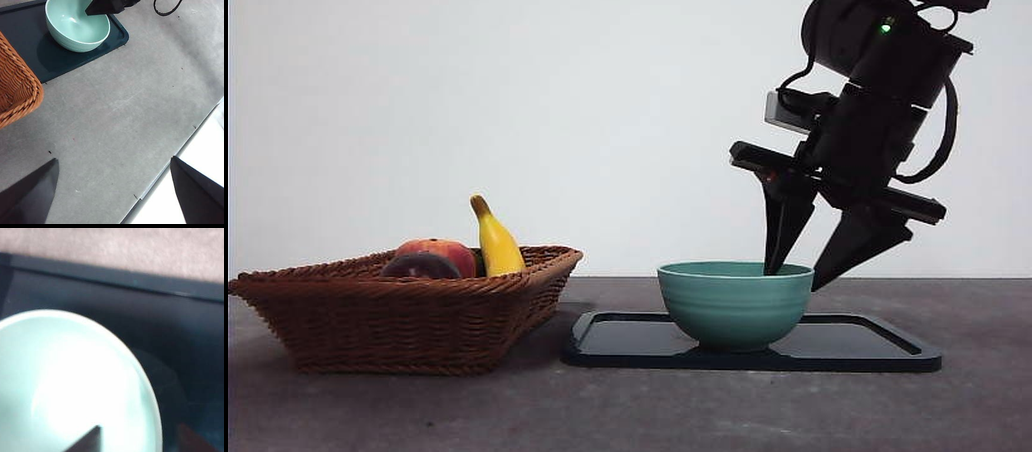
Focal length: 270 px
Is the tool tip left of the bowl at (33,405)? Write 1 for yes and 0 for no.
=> 0
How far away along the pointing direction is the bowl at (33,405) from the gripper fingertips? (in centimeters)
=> 5.4 cm
